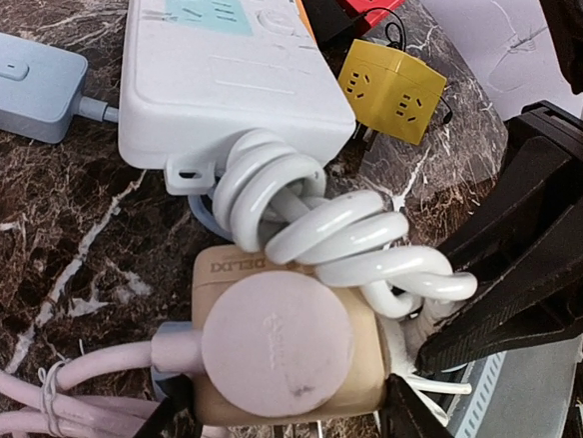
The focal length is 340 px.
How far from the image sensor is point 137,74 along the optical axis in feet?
0.27

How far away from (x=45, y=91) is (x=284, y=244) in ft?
0.46

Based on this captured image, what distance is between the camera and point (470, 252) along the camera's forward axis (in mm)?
98

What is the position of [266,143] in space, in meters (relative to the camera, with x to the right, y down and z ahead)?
(-0.007, -0.021, 0.093)

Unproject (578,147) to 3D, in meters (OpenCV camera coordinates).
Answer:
(0.092, -0.023, 0.081)

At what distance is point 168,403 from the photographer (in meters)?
0.07

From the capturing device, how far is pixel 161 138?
0.293ft

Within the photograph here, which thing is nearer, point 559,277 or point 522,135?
point 559,277

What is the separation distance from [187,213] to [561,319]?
0.599ft

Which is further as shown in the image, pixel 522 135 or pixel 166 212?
pixel 166 212

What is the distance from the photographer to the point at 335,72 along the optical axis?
0.28 metres

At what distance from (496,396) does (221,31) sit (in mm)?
414

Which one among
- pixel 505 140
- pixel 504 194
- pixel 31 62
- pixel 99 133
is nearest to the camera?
pixel 504 194

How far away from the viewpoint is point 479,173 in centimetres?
39.6

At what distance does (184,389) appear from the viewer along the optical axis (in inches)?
3.04

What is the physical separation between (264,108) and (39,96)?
0.12 meters

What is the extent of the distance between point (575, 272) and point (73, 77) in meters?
0.21

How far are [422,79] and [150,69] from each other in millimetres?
196

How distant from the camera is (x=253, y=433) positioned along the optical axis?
16.4 cm

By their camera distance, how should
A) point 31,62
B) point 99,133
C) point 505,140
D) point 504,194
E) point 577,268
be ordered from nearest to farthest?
point 577,268 → point 504,194 → point 31,62 → point 99,133 → point 505,140

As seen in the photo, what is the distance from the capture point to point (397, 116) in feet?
0.75

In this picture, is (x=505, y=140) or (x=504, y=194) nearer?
(x=504, y=194)

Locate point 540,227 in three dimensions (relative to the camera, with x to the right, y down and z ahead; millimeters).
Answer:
(82, 3, 93)
